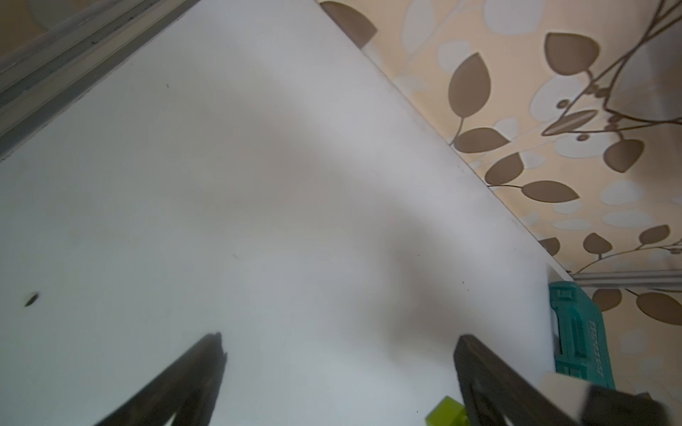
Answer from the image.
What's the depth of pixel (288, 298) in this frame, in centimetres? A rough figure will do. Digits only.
25

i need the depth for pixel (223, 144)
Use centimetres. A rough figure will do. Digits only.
25

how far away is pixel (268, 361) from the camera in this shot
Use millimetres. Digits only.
222

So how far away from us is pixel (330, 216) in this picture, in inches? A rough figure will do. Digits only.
12

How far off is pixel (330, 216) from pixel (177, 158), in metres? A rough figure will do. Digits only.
0.17

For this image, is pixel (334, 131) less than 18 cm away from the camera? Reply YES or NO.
NO

